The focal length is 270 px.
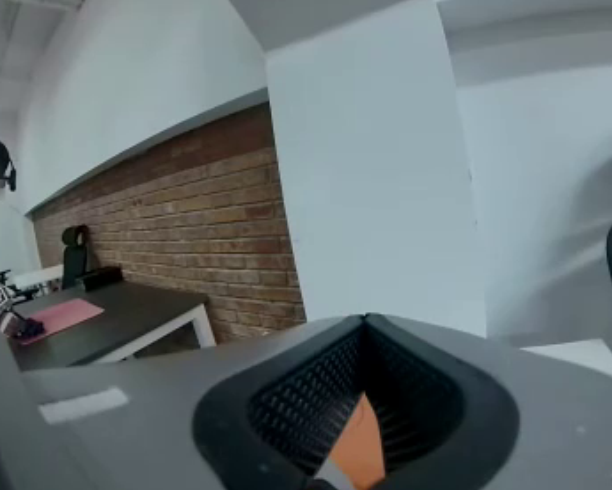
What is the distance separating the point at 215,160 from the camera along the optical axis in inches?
38.95

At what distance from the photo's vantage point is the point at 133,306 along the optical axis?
1.258 m

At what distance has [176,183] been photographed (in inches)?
45.47

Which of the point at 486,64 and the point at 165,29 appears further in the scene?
the point at 165,29

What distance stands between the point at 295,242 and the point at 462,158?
417mm

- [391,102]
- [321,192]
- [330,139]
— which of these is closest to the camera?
[391,102]

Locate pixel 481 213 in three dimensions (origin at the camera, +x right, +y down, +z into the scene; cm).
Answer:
(42.9, -6.3, 56.7)

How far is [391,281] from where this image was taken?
55.3cm

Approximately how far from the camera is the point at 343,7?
1.338ft

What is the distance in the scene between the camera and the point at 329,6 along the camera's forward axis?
41.2 cm

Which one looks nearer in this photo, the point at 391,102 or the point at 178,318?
the point at 391,102

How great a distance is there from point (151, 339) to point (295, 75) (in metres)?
1.057

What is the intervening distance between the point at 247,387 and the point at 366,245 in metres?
0.514

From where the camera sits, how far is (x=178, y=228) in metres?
1.228

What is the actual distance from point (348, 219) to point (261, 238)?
479 mm

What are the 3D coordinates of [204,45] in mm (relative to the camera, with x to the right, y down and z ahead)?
(-354, -603, 705)

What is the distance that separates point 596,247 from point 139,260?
200.1 centimetres

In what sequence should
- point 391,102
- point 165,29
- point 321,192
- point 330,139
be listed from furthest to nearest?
point 165,29 > point 321,192 > point 330,139 > point 391,102

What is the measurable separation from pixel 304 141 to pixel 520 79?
0.542 metres

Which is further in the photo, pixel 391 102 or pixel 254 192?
pixel 254 192

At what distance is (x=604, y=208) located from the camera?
396mm

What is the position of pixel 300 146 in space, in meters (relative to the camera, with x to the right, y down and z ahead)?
(-0.017, -0.216, 0.573)

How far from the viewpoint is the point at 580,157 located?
394 millimetres
